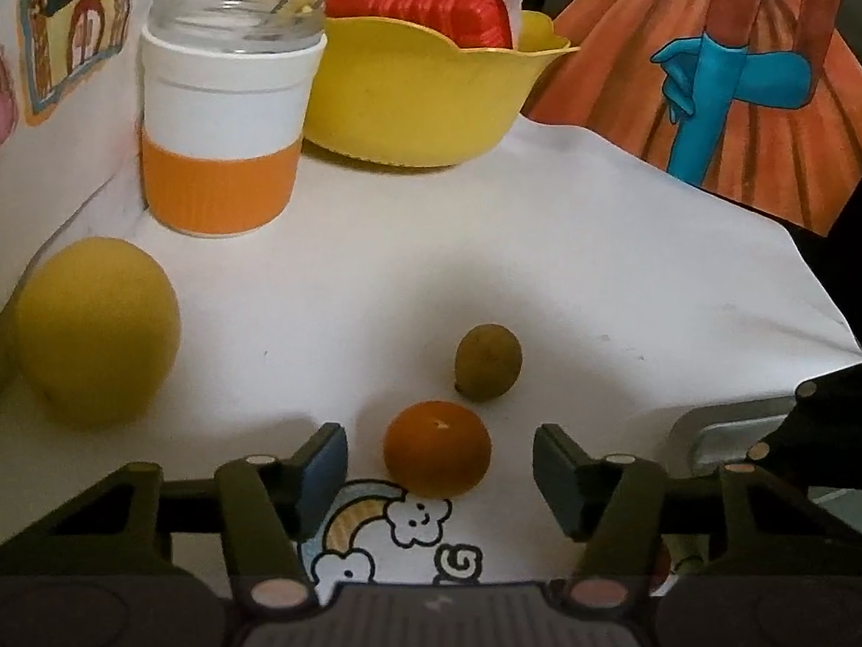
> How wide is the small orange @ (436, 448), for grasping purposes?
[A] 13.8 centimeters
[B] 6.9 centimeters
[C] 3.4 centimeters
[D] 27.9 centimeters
[C]
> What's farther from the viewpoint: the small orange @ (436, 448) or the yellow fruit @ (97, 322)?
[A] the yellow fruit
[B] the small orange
[B]
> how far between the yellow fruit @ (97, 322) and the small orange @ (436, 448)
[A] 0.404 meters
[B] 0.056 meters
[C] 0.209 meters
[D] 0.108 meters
[D]
